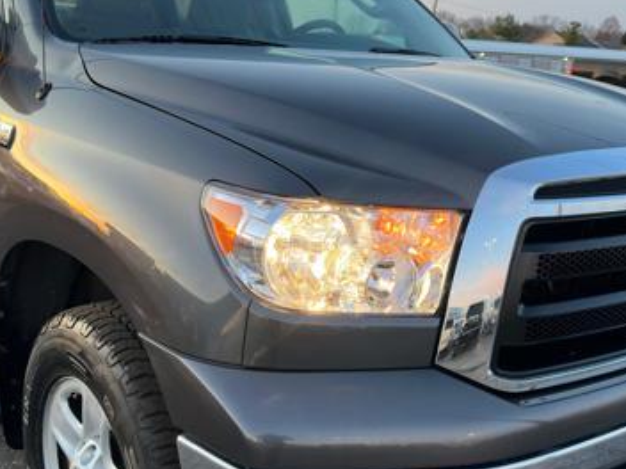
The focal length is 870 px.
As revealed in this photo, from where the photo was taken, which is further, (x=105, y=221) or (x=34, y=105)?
(x=34, y=105)

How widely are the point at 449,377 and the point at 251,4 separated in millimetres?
1794

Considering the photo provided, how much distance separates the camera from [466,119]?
1951 mm

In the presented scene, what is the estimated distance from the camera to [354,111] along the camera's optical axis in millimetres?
1934

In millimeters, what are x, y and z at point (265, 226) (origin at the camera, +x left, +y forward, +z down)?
(91, 1676, -15)

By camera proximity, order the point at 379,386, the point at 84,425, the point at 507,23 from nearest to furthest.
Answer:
1. the point at 379,386
2. the point at 84,425
3. the point at 507,23

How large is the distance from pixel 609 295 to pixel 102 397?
114 cm

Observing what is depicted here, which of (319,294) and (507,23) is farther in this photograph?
(507,23)

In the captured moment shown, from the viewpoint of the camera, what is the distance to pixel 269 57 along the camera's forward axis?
8.10ft

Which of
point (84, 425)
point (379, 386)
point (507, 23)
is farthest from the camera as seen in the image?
point (507, 23)

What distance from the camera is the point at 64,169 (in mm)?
2078

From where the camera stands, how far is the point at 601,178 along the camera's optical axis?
1834 mm

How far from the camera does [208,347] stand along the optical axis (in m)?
1.67

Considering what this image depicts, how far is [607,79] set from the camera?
20.7 metres

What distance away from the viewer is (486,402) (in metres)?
1.67

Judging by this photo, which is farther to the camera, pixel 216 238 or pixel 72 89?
pixel 72 89

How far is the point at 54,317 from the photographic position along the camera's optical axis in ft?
7.22

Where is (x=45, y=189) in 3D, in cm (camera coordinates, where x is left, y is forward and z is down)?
(65, 212, -11)

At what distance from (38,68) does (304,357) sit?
123 cm

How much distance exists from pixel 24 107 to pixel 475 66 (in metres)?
1.43

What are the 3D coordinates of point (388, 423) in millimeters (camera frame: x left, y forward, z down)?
(-139, 1591, 349)

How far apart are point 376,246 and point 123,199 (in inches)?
22.6

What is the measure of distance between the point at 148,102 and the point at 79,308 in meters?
0.52
